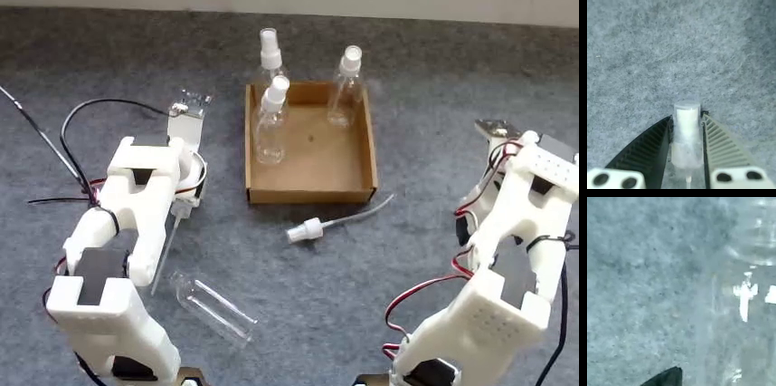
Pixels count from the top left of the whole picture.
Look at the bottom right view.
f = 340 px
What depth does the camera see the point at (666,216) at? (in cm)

12.6cm

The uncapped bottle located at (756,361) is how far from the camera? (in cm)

14.7cm

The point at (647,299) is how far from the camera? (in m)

0.143m

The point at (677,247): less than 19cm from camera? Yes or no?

yes

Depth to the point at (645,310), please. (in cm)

14.6cm

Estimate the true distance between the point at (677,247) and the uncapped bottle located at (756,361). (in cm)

6.0cm

